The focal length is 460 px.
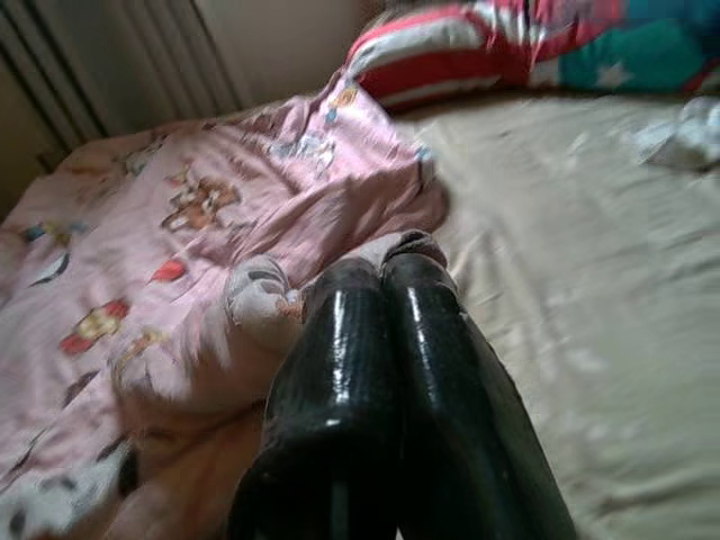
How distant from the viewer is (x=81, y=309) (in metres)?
0.69

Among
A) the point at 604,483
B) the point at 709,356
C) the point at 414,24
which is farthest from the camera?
the point at 414,24

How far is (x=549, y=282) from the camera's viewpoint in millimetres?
565

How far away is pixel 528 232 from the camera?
0.65 meters

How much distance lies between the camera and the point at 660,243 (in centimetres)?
57.8

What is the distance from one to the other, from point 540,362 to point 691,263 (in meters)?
0.24

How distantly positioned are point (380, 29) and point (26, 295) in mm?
931

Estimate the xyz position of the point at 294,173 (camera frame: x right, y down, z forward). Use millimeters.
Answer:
(-126, -180, 882)

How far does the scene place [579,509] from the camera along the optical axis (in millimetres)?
357

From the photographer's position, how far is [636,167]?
0.73 metres

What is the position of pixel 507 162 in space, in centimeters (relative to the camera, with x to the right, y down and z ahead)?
(27.4, -18.9, 82.0)

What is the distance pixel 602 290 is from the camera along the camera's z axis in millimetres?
535

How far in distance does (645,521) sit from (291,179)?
2.403ft

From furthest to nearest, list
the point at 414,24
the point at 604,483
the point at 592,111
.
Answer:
1. the point at 414,24
2. the point at 592,111
3. the point at 604,483

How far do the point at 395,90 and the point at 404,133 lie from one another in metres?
0.14

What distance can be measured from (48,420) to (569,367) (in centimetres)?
59.5

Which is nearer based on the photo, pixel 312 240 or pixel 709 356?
pixel 709 356

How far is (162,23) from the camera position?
1.27 meters

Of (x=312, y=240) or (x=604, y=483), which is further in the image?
(x=312, y=240)

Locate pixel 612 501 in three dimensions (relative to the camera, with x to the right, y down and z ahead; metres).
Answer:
(0.203, 0.188, 0.356)

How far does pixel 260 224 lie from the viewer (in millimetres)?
684

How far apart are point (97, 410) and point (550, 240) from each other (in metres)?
0.59

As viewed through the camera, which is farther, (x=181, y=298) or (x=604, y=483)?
(x=181, y=298)
